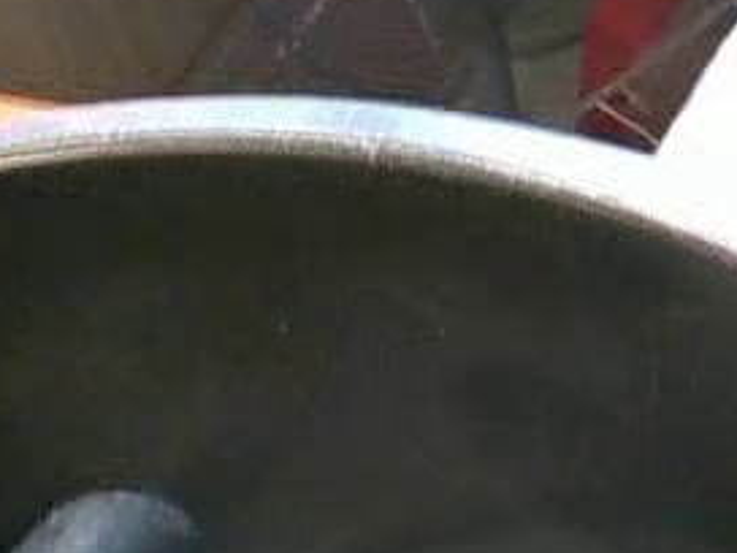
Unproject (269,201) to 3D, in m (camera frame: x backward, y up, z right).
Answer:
(-0.144, 0.009, -0.012)

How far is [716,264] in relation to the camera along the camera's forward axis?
10.9cm

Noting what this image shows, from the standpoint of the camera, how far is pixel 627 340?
131mm

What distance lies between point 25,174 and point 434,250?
0.053 meters

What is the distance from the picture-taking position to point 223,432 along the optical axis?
186 mm

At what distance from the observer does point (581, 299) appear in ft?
0.428

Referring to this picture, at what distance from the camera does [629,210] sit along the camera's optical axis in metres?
0.114

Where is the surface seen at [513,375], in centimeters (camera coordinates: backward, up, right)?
(-15.3, -1.4, 2.0)

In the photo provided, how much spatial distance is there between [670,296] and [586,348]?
2.0 centimetres

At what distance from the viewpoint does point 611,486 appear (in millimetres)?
158

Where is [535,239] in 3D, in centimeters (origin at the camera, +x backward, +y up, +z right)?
(-12.8, 0.4, 1.9)

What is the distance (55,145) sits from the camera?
0.471 feet

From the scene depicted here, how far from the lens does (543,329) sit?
0.140m

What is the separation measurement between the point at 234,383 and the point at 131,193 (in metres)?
0.043

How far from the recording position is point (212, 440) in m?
0.186
